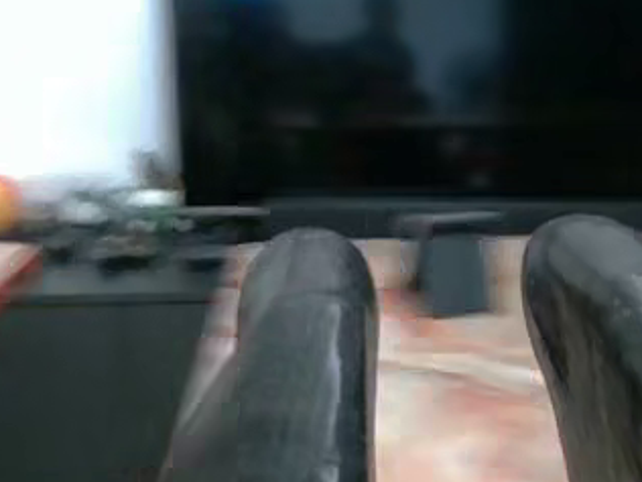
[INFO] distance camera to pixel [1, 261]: 0.863 m
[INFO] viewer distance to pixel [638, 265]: 0.078 m
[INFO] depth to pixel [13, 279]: 0.823 m
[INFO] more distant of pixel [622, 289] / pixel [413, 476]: Pixel [413, 476]
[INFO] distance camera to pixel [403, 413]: 0.491 m
